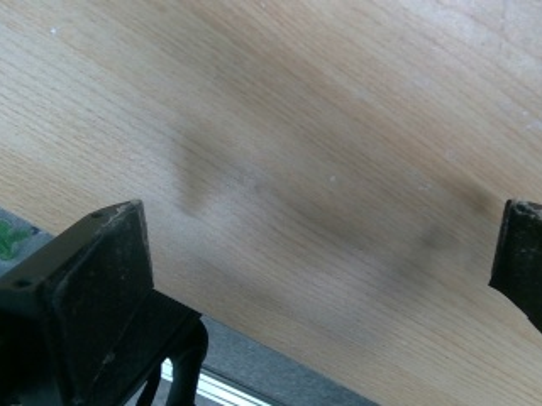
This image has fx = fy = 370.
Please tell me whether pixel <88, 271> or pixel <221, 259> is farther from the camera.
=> pixel <221, 259>
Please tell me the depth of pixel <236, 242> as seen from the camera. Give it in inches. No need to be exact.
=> roughly 5 in
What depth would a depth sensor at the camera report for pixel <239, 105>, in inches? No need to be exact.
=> roughly 4 in
